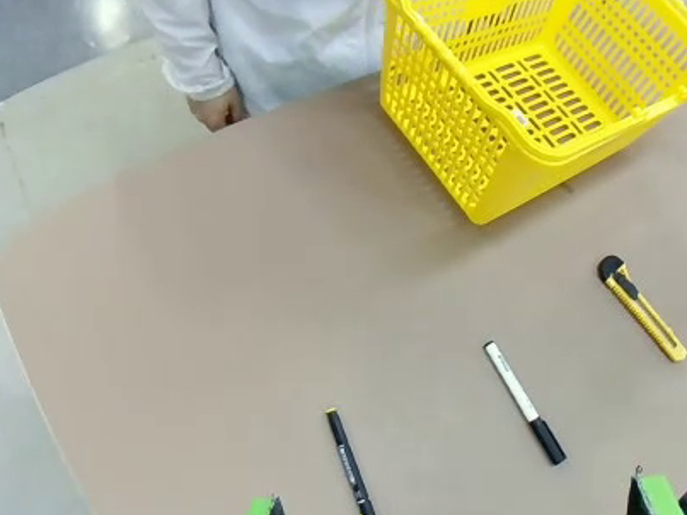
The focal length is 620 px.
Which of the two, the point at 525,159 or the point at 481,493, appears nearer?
the point at 525,159

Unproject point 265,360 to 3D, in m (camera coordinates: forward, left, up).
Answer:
(0.551, 0.072, -0.092)

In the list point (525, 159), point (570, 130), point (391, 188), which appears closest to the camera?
point (525, 159)

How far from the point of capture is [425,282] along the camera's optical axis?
1.998ft

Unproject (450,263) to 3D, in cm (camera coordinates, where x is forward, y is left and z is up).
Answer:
(62.3, -10.9, -0.6)

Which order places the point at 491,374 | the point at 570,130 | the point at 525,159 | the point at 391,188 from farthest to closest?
the point at 570,130
the point at 391,188
the point at 491,374
the point at 525,159

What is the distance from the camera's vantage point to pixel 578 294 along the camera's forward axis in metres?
0.632

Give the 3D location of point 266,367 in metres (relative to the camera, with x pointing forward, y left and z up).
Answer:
(0.547, 0.070, -0.098)

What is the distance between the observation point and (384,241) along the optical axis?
622 mm

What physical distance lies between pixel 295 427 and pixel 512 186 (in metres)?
0.294

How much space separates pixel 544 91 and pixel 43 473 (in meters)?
1.242

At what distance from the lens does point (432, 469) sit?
52.7cm

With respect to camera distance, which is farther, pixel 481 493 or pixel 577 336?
pixel 577 336

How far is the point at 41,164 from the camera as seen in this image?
156.7 centimetres

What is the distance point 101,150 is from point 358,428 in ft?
4.431

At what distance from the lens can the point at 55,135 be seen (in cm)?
161.6

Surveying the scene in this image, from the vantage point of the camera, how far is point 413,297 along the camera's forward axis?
59.9 centimetres

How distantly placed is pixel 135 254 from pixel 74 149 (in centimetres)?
120.3

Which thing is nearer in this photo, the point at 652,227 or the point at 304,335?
the point at 304,335

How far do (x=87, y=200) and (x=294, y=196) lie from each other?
0.213 m

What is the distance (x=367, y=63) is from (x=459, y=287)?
334 mm

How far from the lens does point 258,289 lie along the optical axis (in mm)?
580

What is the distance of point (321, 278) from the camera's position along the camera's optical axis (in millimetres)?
593
